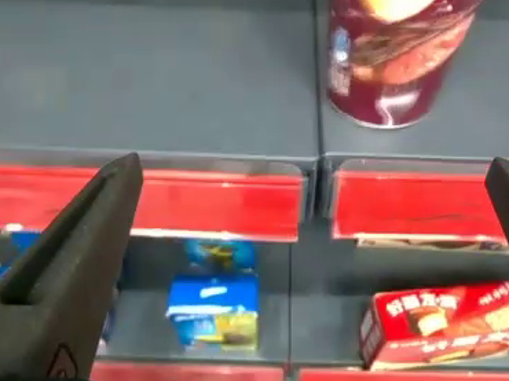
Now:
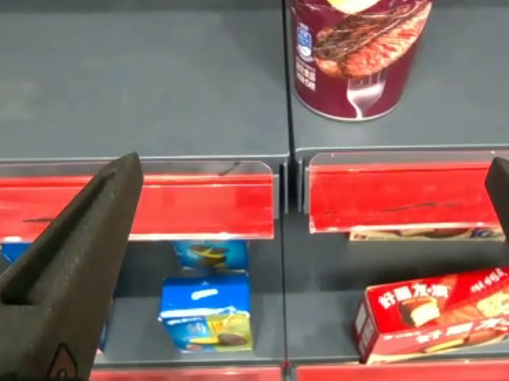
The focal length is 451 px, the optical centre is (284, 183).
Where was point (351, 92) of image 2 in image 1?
[385, 100]
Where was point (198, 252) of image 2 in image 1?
[207, 249]
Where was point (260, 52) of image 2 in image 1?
[291, 55]
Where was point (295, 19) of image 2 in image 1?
[332, 24]
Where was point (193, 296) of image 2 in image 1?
[202, 293]
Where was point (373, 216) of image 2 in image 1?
[398, 225]
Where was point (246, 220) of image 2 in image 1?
[271, 222]
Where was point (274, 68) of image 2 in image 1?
[304, 71]
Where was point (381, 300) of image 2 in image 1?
[389, 308]
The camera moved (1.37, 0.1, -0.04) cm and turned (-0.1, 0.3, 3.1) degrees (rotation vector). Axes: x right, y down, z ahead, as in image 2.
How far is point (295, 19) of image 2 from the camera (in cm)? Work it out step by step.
Same point in image 1: (332, 24)
Lens distortion: small
Corrected for the turn = (332, 24) rotated by (0.1, -0.3, -3.1) degrees = (321, 21)
Parallax in x = 321 - 295 = 26 px
Pixels from centre = 321 - 284 = 37 px
Depth = (focal length · move right - pixels from centre · move ahead) / parallax = (451 · 1.37 - 37 · (-0.04)) / 26 = (617.87 - (-1.48)) / 26 = 619.35 / 26 = 23.8 cm
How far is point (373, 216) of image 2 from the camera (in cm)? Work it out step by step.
Same point in image 1: (398, 225)
Lens distortion: small
Corrected for the turn = (398, 225) rotated by (0.1, -0.3, -3.1) degrees = (398, 218)
Parallax in x = 398 - 373 = 25 px
Pixels from centre = 398 - 284 = 114 px
Depth = (focal length · move right - pixels from centre · move ahead) / parallax = (451 · 1.37 - 114 · (-0.04)) / 25 = (617.87 - (-4.56)) / 25 = 622.43 / 25 = 24.9 cm
